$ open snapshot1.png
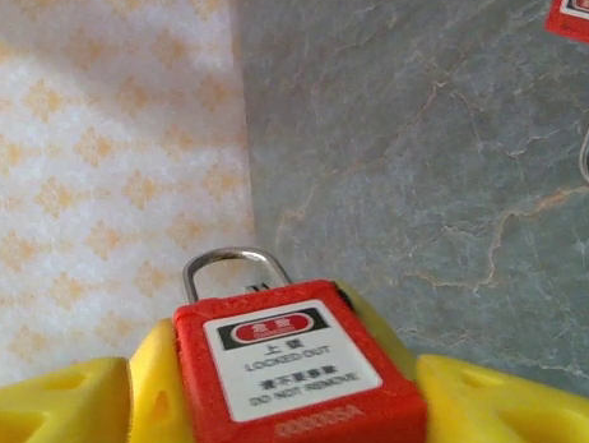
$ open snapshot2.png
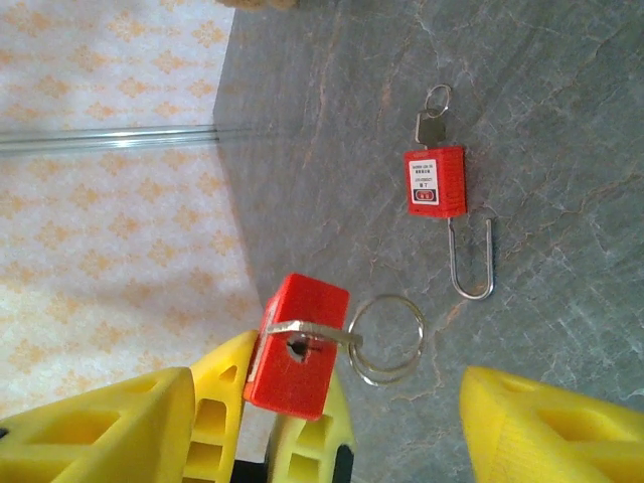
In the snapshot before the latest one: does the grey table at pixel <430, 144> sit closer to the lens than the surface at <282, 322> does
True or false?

false

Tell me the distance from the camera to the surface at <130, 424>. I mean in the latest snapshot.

around 6.6 centimeters

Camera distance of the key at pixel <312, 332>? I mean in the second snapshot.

around 11.7 centimeters

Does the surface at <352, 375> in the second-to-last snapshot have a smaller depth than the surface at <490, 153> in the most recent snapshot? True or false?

true

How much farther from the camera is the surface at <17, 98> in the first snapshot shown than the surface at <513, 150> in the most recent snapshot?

44.8 centimeters

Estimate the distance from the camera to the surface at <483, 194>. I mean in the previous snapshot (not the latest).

around 29.0 centimeters

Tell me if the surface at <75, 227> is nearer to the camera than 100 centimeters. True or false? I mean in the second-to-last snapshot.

true

